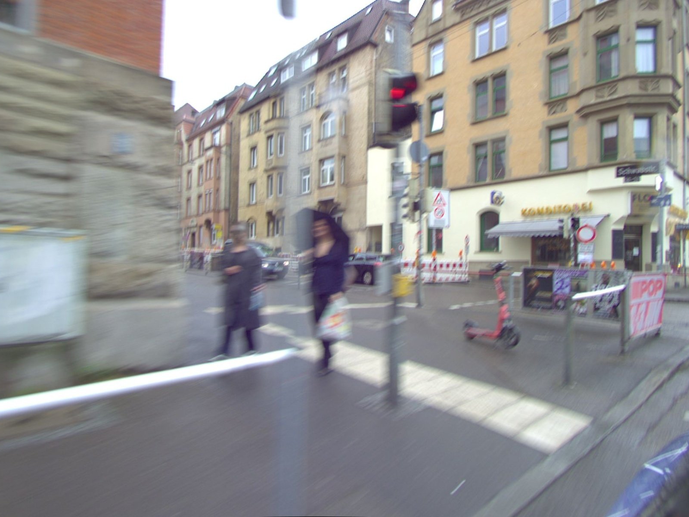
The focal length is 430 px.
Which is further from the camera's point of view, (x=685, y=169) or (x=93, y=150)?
(x=685, y=169)

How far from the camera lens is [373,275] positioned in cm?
1816

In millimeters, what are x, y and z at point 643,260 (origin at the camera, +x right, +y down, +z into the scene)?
(13116, 55, 19793)

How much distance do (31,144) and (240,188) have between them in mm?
40496

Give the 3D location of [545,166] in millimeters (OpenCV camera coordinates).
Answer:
(9790, -4353, 21578)

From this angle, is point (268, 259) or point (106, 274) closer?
point (106, 274)

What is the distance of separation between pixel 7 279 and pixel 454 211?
23.8 meters

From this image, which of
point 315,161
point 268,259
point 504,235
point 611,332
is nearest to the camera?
point 315,161

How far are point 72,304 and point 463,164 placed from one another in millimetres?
23491

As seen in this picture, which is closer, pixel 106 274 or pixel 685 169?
pixel 106 274

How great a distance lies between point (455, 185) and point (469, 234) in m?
2.83

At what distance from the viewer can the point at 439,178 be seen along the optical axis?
2861 cm

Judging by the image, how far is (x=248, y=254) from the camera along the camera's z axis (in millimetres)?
5115

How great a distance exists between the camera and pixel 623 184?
19128 mm

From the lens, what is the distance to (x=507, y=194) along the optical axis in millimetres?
22926

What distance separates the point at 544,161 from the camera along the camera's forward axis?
71.0ft

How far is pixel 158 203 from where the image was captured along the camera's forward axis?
199ft

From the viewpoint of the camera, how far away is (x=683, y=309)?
13.0m

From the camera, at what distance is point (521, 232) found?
2074 centimetres

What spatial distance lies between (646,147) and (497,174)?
9381mm

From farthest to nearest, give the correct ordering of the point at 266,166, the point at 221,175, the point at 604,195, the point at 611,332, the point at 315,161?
the point at 221,175
the point at 266,166
the point at 604,195
the point at 611,332
the point at 315,161

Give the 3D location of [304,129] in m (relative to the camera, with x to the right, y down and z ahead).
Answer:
(-0.20, -0.62, 2.13)

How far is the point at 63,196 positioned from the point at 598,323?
9.17 metres
